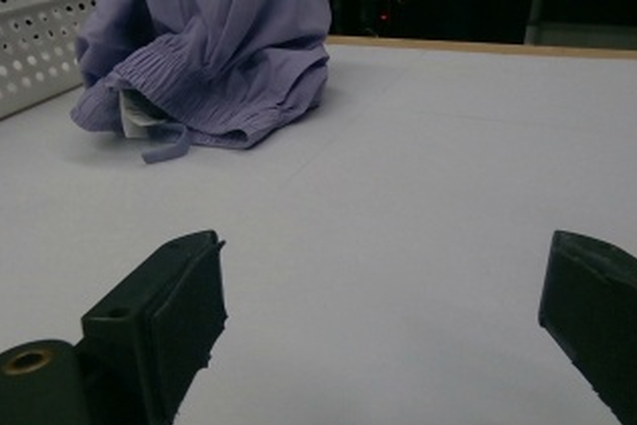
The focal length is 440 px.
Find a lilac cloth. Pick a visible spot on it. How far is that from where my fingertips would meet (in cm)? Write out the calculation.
Where the fingertips would meet: at (381, 276), depth ≈ 11.2 cm
Lilac cloth: at (221, 57), depth ≈ 32.6 cm
Ahead = object depth - fingertip depth = 32.6 - 11.2 = 21.4 cm
Right of the fingertips ≈ -10.2 cm
Down from the fingertips ≈ -14.7 cm
Distance = √(ahead² + right² + down²) = √(21.4² + (-10.2)² + (-14.7)²) = 27.9 cm
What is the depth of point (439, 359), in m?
0.16
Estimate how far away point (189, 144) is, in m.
0.32
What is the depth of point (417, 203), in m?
0.24
